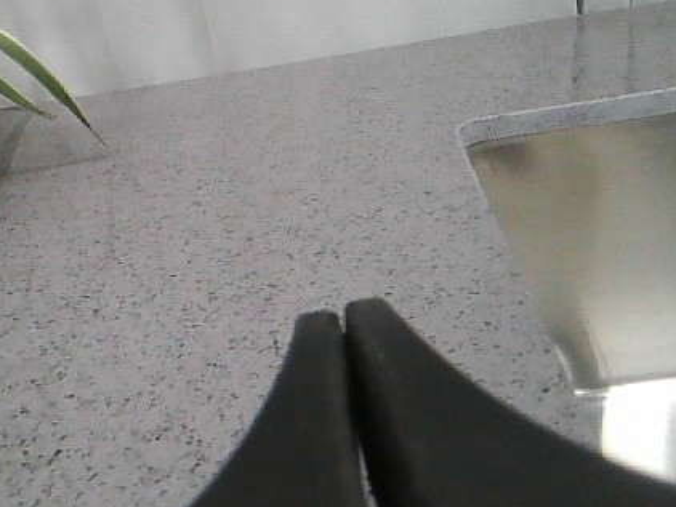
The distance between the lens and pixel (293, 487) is 7.0 centimeters.
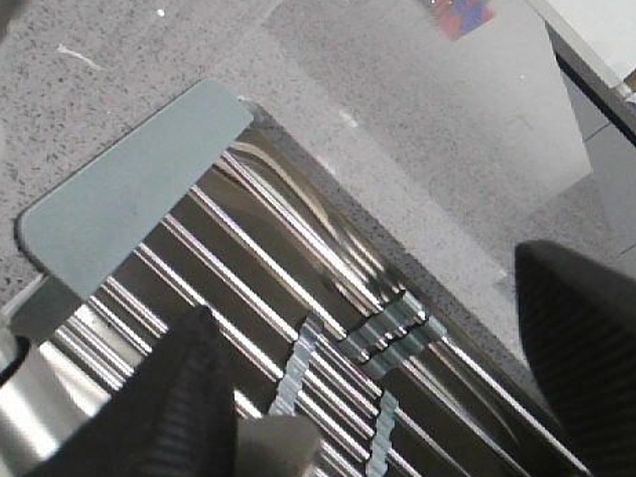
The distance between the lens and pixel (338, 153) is 47.2 centimeters.
